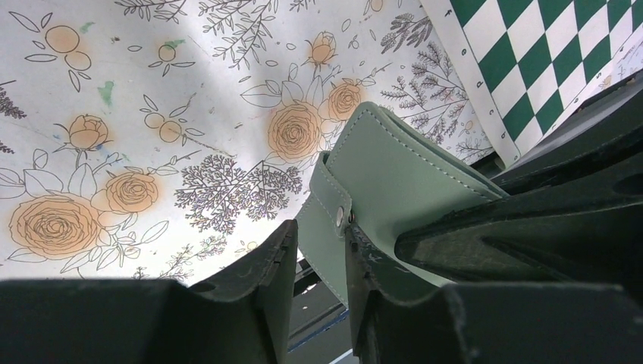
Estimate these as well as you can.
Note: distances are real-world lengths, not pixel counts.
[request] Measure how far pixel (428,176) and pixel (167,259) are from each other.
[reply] 18.1 cm
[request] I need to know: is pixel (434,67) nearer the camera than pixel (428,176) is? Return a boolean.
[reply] False
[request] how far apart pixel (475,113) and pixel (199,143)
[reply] 23.9 cm
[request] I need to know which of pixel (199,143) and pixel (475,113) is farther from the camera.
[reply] Pixel (475,113)
